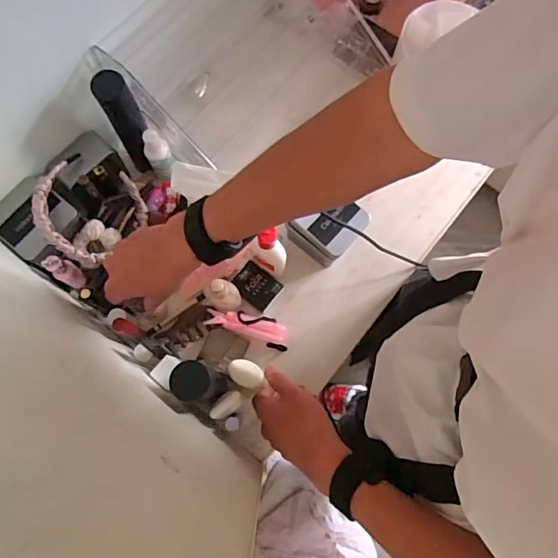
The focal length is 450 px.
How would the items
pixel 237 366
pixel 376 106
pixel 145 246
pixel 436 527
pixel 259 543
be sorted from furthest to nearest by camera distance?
1. pixel 259 543
2. pixel 237 366
3. pixel 145 246
4. pixel 436 527
5. pixel 376 106

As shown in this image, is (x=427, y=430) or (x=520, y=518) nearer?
(x=520, y=518)

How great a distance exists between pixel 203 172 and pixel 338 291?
252 millimetres

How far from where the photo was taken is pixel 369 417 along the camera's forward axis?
0.487m

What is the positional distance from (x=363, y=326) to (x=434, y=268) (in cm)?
13.8

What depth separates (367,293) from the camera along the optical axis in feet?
2.131

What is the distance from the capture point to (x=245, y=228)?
0.396 m

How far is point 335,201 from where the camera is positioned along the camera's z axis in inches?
14.40

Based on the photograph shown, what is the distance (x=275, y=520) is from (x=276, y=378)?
21.36 inches

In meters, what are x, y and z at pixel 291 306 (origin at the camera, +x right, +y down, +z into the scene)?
(0.018, 0.038, 0.639)

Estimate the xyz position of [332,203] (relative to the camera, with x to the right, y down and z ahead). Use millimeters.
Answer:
(43, -61, 368)

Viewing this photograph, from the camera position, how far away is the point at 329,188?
1.166 feet

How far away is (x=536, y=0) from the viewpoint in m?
0.217

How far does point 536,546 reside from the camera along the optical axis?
0.222 metres

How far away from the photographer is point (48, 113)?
1.808 feet

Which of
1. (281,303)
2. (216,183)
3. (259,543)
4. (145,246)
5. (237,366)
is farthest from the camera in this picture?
(259,543)

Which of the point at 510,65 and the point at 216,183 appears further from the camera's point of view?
the point at 216,183

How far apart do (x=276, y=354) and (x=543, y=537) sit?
0.424 m

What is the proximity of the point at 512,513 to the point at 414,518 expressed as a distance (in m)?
0.147

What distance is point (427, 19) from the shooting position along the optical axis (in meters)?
0.670

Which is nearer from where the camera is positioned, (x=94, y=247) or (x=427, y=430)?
(x=427, y=430)

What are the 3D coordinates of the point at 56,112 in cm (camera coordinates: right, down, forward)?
(-27.5, -20.6, 55.9)

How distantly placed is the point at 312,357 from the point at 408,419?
232mm
